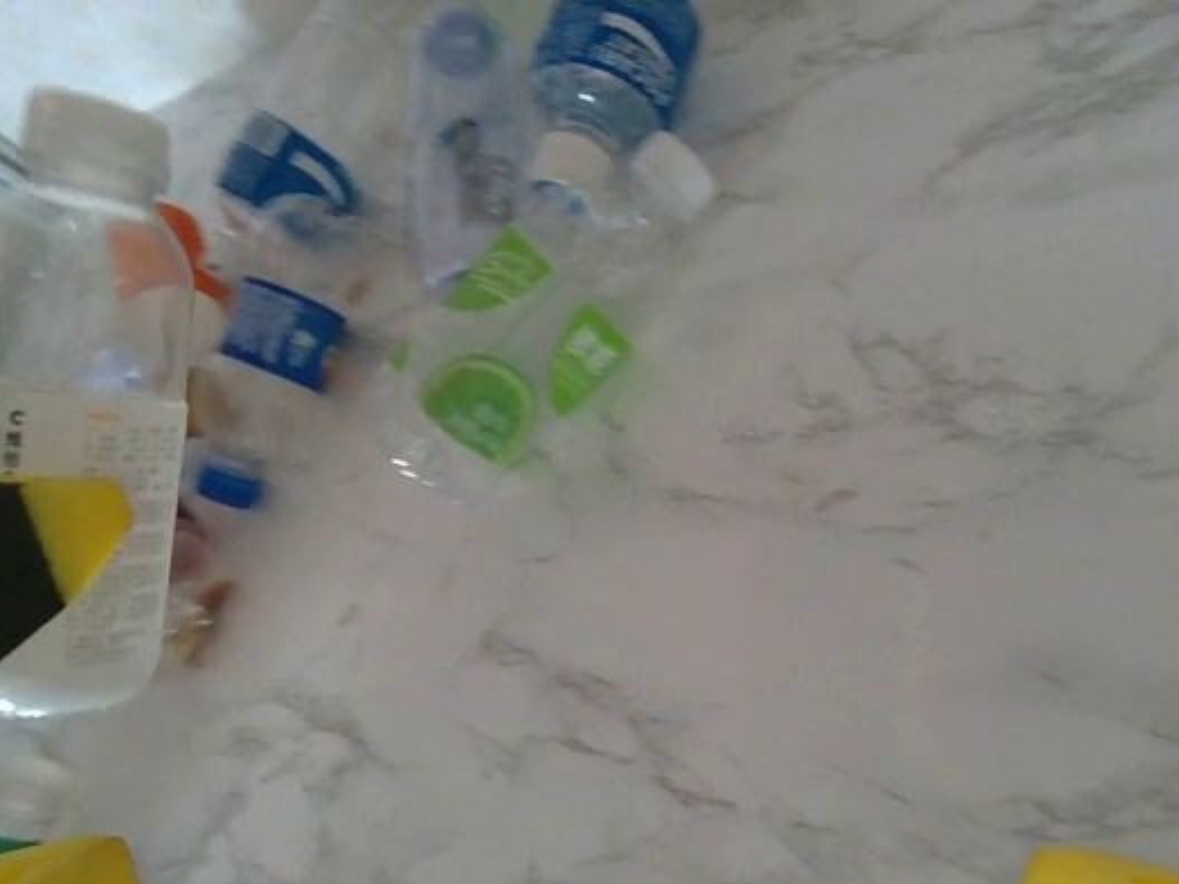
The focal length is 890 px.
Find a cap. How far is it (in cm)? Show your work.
Pixel: (676, 178)
Opposite edges: (639, 146), (707, 203)
Size in the image = sqrt((707 - 639)**2 + (203 - 146)**2) = 89 px
Actual size ~ 3.3 cm
Depth = focal length * actual size / size in the image = 890 * 3.3 / 89 = 33.0 cm
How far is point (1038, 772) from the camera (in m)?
0.240
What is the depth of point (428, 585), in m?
0.384
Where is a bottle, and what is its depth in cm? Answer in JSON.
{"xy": [70, 388], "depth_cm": 26.5}
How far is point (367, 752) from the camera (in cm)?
37.3
